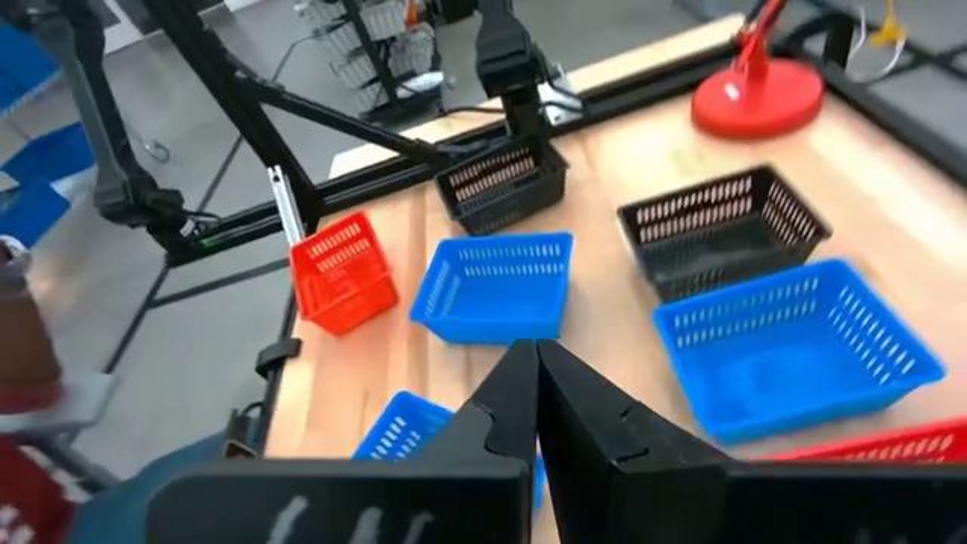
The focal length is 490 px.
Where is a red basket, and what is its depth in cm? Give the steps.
Position in the image: (340, 269)
Edges: (296, 300), (384, 256)
Span in the image = √((384 - 296)² + (300 - 256)²) = 98 px
True span ≈ 12.8 cm
Distance = focal length × true span / span in the image = 490 × 12.8 / 98 = 64.0 cm
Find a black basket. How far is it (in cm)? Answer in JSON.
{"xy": [733, 228], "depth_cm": 50.0}
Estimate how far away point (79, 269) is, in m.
2.687
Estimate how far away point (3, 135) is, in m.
2.996
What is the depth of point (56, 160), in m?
2.821
